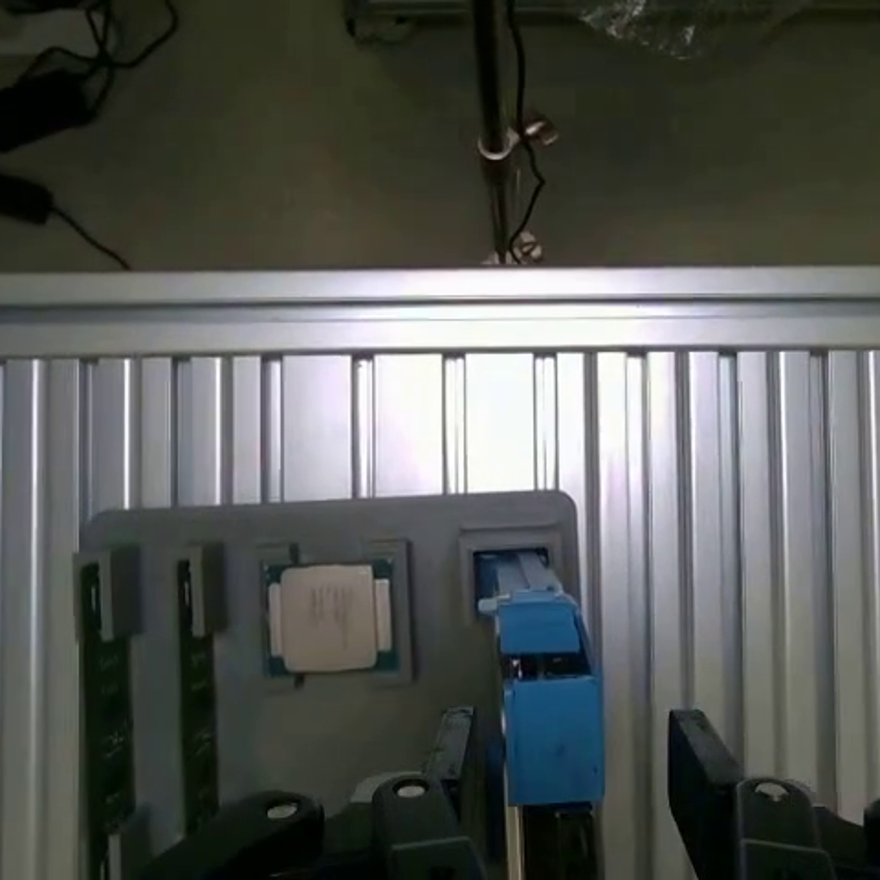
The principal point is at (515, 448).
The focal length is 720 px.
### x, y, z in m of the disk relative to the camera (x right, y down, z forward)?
(0.006, 0.053, 0.148)

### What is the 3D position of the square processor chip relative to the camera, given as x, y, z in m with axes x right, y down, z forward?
(-0.073, 0.068, 0.284)

